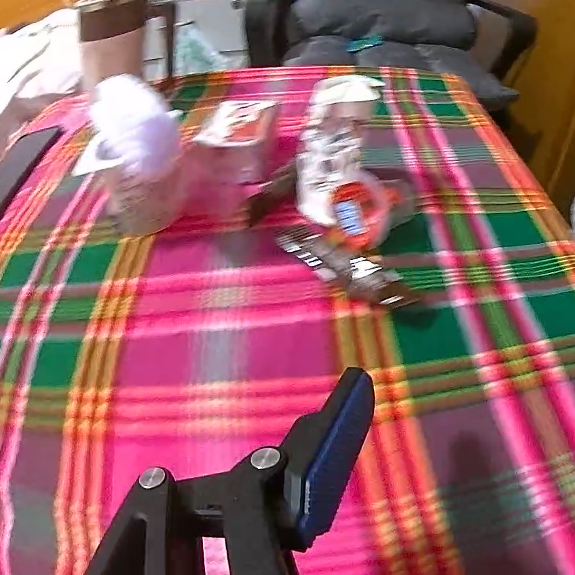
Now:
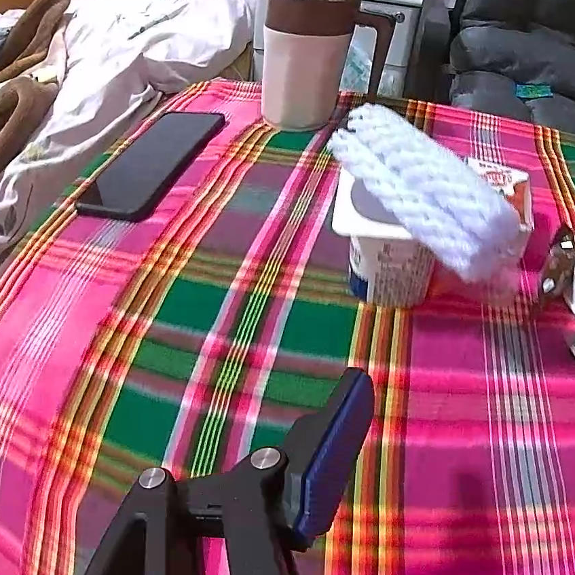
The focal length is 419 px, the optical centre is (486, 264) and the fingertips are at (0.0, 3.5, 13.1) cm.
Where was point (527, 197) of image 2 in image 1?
[265, 121]
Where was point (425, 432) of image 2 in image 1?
[144, 325]
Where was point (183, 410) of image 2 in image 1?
[4, 343]
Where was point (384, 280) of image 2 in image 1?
[127, 210]
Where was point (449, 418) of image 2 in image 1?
[162, 311]
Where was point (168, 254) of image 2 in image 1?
[9, 239]
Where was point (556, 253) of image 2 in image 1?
[289, 162]
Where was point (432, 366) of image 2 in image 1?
[164, 274]
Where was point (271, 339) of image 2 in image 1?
[61, 279]
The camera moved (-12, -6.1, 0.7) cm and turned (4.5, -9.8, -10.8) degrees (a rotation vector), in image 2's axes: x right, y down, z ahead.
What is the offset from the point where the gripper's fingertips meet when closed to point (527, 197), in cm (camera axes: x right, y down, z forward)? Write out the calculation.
In image 1: (265, 121)
Lens distortion: too large to triangulate
Depth by eye ≈ 28.1 cm
Right of the camera = (x - centre x) * depth / focal length = (527 - 486) * 28.1 / 419 = 2.7 cm
Down from the camera = (y - centre y) * depth / focal length = (197 - 264) * 28.1 / 419 = -4.5 cm
From the fingertips = (right, down, depth) - fingertips = (2.7, -4.5, 28.1) - (0.0, 3.5, 13.1) = (2.7, -8.0, 15.0) cm
Is that point where the fingertips would close? no
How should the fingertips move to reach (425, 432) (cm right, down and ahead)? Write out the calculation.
In image 1: (144, 325)
Lens distortion: too large to triangulate
Depth by eye ≈ 17.5 cm
Right of the camera ≈ -2.7 cm
Down from the camera ≈ 7.5 cm
From the fingertips = (right, down, depth) - fingertips = (-2.7, 7.5, 17.5) - (0.0, 3.5, 13.1) = (-2.7, 4.0, 4.4) cm
Is that point where the fingertips would close? no
